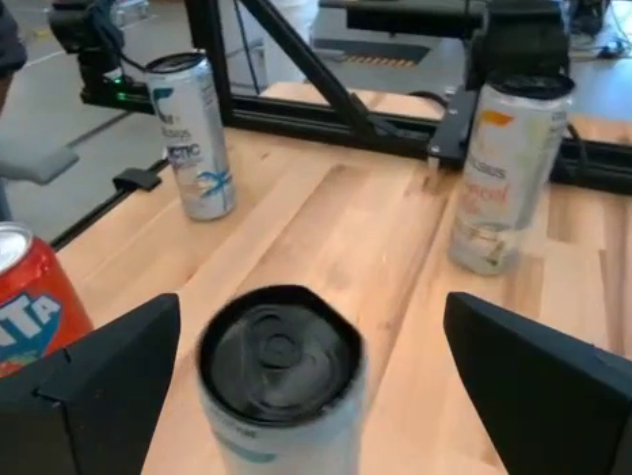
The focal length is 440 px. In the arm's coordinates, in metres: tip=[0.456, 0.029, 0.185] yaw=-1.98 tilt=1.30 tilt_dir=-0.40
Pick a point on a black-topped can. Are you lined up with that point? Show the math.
Black-topped can: at (281, 346)
Going straight down, the gripper lands at: (318, 392)
Gap right in the picture ~ -0.010 m
Gap up in the picture ~ 0.016 m
Picture right, in the arm's axes = (cos(yaw), sin(yaw)) = (cos(-1.98), sin(-1.98)) = (-0.398, -0.917)
Picture up, in the arm's axes = (-sin(yaw), cos(yaw)) = (0.917, -0.398)
Move = gap right * picture right + gap up * picture up = -0.010 * (-0.398, -0.917) + 0.016 * (0.917, -0.398) = (0.019, 0.003) m
New position = tip + move = (0.456, 0.029) + (0.019, 0.003) = (0.475, 0.032) m
Distance to move = sqrt(0.019**2 + 0.003**2) = 0.019 m
Lined up (within 0.02 m)? 0.019 < 0.02, so yes
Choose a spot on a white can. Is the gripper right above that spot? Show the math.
White can: at (521, 114)
Going straight down, the gripper lands at: (318, 392)
Gap right in the picture ~ 0.147 m
Gap up in the picture ~ 0.199 m
Picture right, in the arm's axes = (cos(yaw), sin(yaw)) = (cos(-1.98), sin(-1.98)) = (-0.398, -0.917)
Picture up, in the arm's axes = (-sin(yaw), cos(yaw)) = (0.917, -0.398)
Move = gap right * picture right + gap up * picture up = 0.147 * (-0.398, -0.917) + 0.199 * (0.917, -0.398) = (0.124, -0.214) m
New position = tip + move = (0.456, 0.029) + (0.124, -0.214) = (0.580, -0.185) m
Distance to move = sqrt(0.124**2 + (-0.214)**2) = 0.247 m
Lined up (within 0.02 m)? 0.247 >= 0.02, so no
